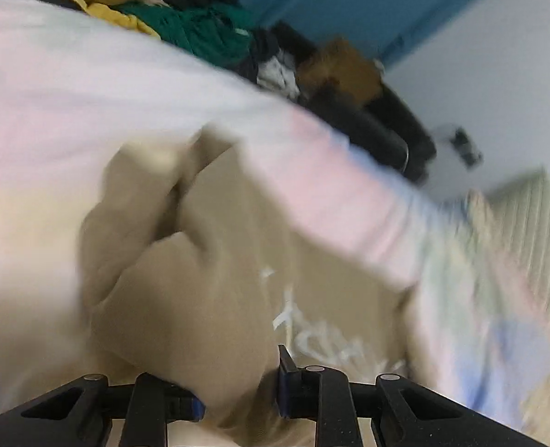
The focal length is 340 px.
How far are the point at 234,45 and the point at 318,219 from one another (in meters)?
0.709

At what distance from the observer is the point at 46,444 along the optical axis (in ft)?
0.156

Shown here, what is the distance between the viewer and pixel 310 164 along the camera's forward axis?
0.429m

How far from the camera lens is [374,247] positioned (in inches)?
17.23

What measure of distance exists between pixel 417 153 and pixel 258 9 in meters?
0.882

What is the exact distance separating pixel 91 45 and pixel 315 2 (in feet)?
4.341

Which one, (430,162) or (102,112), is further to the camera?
(430,162)

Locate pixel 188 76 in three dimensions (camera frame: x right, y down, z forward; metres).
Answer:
(-0.093, -0.170, 0.357)

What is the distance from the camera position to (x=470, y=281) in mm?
731

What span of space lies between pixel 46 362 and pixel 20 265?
54 millimetres

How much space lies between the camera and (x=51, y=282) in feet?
0.484

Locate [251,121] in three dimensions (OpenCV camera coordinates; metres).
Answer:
(-0.026, -0.119, 0.387)

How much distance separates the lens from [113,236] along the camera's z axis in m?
0.149

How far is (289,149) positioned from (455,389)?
0.402m

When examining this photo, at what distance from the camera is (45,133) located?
0.631 ft

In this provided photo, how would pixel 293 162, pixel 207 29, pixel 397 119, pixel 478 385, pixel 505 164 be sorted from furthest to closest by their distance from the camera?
pixel 397 119 → pixel 505 164 → pixel 207 29 → pixel 478 385 → pixel 293 162

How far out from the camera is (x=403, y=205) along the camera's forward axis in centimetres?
62.7

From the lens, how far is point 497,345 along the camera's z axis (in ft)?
2.196

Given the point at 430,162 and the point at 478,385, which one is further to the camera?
the point at 430,162

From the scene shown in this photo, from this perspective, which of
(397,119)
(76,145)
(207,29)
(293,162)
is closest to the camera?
(76,145)

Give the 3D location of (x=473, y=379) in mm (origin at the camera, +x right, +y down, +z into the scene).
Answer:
(350, 249, 473)

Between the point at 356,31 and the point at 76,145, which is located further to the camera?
the point at 356,31

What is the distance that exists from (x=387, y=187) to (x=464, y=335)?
30.4 cm
